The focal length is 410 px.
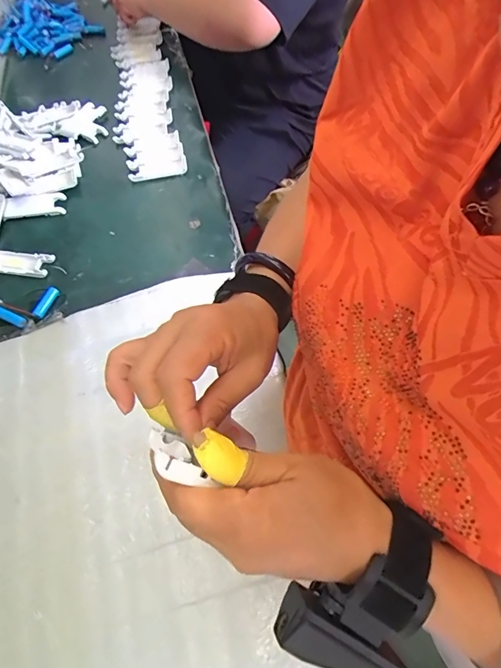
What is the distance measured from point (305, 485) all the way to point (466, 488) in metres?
0.074

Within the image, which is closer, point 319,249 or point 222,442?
point 222,442

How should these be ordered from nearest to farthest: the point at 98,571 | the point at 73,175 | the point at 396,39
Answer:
the point at 396,39, the point at 98,571, the point at 73,175

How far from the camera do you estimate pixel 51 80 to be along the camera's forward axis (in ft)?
2.955

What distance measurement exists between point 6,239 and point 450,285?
0.685 metres

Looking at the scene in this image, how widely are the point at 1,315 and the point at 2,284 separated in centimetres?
6.5

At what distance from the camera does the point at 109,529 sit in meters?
0.450

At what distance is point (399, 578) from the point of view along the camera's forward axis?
0.216m

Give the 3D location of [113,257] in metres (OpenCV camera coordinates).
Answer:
(-0.218, -0.123, 0.645)

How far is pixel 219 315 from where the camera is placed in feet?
0.804

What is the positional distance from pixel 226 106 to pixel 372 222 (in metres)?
0.889

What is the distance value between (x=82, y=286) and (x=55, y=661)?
1.459ft

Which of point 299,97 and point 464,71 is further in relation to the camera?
point 299,97

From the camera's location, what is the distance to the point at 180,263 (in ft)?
2.063

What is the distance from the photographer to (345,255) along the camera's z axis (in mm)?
250

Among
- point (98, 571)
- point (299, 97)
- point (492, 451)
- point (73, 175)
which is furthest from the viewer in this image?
point (299, 97)

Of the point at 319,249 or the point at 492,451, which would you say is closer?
the point at 492,451

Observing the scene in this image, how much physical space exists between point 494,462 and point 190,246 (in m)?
0.539

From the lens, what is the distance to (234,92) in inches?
37.94

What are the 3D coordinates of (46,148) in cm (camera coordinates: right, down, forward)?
(-36.7, -33.3, 71.7)

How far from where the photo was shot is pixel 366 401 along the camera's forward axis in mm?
237

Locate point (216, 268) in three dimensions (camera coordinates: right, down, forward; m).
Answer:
(-0.051, -0.099, 0.607)

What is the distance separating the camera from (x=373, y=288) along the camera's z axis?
0.780 ft
